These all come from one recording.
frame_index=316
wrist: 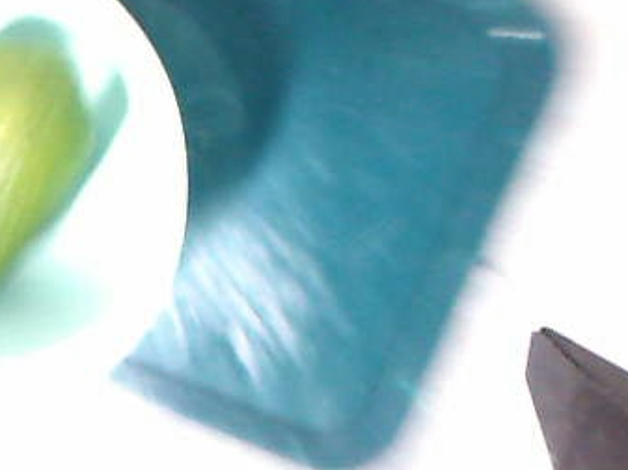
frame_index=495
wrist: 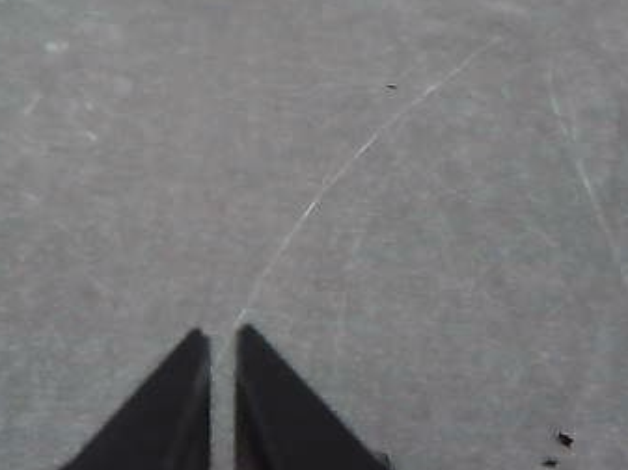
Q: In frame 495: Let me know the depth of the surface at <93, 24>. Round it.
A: Approximately 47cm.
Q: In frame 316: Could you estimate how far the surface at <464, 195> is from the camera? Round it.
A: Depth: 26cm.
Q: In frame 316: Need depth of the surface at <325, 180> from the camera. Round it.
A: Looks like 26cm.
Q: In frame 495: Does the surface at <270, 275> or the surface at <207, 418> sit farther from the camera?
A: The surface at <270, 275> is the farther one.
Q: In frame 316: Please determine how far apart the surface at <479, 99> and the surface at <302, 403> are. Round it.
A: Somewhere around 11cm.
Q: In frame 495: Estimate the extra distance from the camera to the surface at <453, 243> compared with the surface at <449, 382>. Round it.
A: Depth difference is 6cm.
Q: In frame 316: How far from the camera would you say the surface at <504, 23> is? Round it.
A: Close to 24cm.
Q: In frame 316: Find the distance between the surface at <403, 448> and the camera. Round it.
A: 28cm or so.
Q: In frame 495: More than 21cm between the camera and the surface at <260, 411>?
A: no
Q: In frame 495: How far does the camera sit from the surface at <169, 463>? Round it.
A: That's 9cm.
